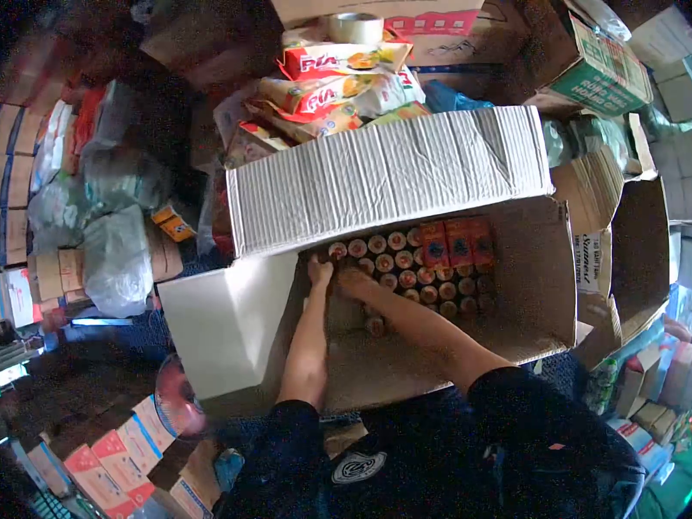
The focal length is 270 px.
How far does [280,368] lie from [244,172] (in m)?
0.301

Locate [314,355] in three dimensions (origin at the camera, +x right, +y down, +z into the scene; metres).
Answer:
(-0.051, 0.153, 0.403)

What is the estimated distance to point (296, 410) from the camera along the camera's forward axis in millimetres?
330

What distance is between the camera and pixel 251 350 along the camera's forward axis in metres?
0.377

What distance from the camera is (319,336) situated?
44.6 cm

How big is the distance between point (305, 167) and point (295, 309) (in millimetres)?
298

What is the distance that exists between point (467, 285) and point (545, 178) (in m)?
0.405

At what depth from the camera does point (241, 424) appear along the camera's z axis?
0.336m

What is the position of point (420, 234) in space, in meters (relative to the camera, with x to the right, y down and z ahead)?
(0.185, -0.063, 0.643)

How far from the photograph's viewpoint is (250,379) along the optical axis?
1.206ft

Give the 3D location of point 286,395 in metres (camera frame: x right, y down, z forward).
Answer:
(-0.087, 0.194, 0.341)

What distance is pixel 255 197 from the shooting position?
348 millimetres

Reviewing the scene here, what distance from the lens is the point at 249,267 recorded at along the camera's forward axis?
37.2cm

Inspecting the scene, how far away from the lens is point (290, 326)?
19.02 inches

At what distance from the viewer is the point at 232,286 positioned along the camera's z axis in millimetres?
357
